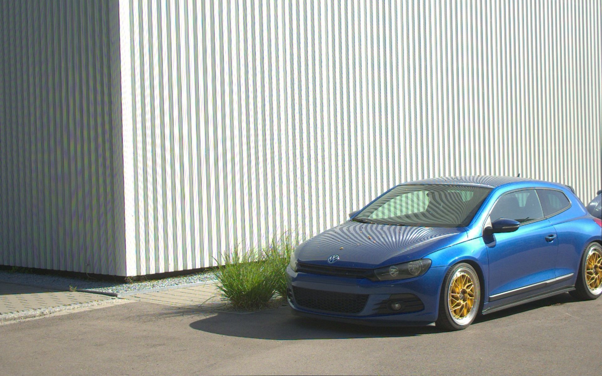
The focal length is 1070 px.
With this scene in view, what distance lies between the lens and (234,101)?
1424 cm

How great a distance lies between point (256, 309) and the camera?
11.1m

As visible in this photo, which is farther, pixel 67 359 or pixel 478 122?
pixel 478 122

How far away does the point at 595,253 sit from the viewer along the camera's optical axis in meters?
11.6

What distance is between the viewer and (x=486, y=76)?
1846 centimetres

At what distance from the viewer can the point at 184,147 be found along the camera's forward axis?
1362 centimetres

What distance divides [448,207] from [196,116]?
3.60 m

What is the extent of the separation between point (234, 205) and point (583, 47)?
964 centimetres

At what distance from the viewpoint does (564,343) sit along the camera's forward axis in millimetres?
9294

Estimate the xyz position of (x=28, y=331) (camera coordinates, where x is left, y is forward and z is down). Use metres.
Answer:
(2.62, 10.41, 1.41)

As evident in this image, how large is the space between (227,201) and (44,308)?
3.30 meters

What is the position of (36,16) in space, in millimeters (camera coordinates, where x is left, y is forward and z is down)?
(3460, 14187, -2202)

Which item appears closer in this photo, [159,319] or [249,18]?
[159,319]

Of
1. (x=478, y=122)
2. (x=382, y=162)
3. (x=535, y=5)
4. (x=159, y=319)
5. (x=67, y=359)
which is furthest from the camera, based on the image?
(x=535, y=5)

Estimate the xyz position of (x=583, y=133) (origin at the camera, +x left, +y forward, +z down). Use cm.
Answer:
(-551, 2081, -97)

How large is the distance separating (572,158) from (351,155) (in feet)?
20.8

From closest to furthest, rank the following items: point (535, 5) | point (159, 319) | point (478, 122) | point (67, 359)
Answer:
point (67, 359)
point (159, 319)
point (478, 122)
point (535, 5)

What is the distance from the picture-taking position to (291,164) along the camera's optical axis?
49.2 ft

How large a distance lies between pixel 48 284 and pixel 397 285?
5.79 meters

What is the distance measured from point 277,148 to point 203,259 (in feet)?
6.54

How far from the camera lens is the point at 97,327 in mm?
10432

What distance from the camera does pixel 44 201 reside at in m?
14.3
